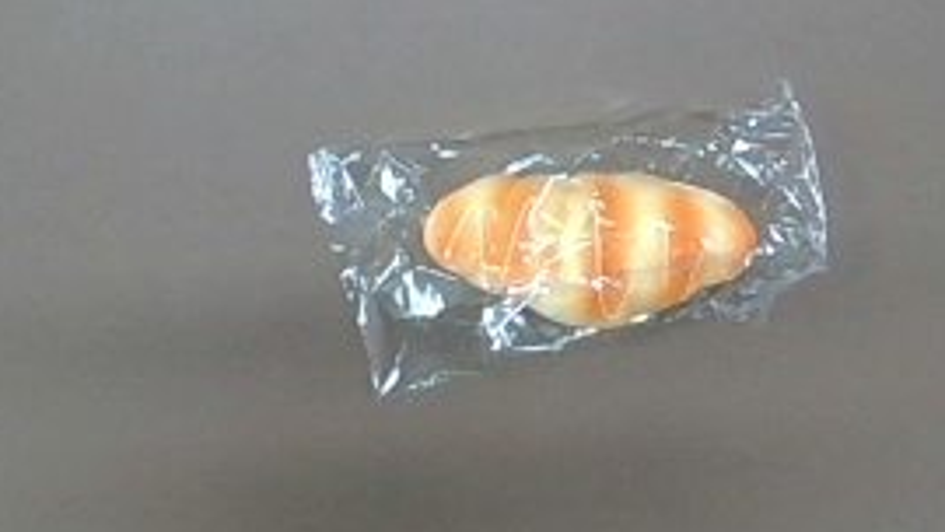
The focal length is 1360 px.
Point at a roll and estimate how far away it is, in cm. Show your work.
Location: (582, 243)
Opposite edges: (428, 252), (754, 252)
Apparent span = 754 - 428 = 326 px
True span: about 13.6 cm
Distance from the camera = focal length * true span / apparent span = 1360 * 13.6 / 326 = 56.7 cm
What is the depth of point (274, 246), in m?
0.572
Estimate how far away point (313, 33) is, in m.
0.557
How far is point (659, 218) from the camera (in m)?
0.553
